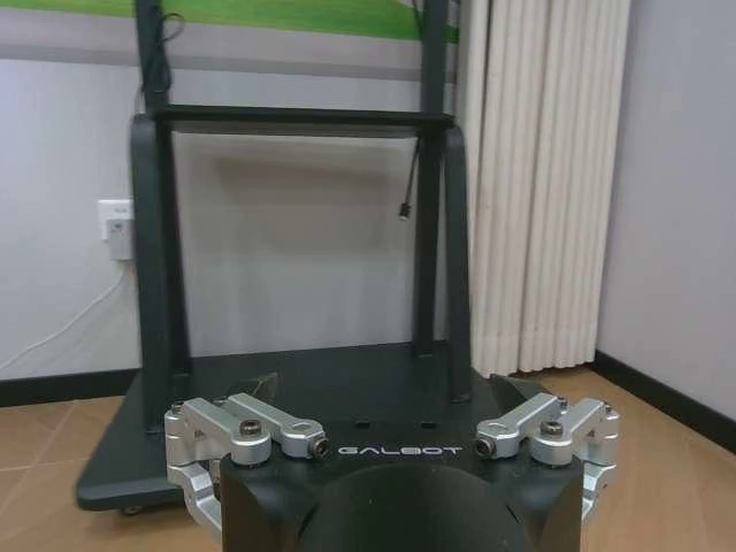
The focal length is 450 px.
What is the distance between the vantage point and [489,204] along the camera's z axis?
963 millimetres

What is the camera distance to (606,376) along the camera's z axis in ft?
3.634

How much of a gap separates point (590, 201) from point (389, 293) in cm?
51.1

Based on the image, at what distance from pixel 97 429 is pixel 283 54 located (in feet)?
2.776

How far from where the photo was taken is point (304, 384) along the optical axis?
2.926 feet

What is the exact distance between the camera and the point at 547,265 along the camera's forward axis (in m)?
1.030

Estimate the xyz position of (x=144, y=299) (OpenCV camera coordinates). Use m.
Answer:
(-0.341, 0.031, 0.698)

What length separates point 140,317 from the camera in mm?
697

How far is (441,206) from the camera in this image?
0.950 meters

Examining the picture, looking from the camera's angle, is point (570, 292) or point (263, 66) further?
point (570, 292)

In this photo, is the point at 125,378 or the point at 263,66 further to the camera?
the point at 125,378

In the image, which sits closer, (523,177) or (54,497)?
(54,497)

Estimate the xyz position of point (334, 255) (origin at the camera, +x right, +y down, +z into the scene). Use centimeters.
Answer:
(-6.7, -5.6, 105.9)

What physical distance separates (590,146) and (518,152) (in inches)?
7.11

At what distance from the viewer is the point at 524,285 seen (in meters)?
1.039

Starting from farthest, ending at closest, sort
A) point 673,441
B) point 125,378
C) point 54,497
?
point 125,378, point 673,441, point 54,497

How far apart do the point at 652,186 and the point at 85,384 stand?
130.8 cm

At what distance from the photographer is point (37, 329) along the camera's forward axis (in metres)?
0.934

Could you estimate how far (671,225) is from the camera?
0.924m

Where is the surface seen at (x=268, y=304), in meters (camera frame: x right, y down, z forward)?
(-0.219, 0.057, 1.048)

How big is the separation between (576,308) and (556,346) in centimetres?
10.4

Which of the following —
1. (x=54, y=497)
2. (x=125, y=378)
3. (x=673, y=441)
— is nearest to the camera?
(x=54, y=497)

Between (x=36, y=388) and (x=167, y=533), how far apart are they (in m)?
0.548
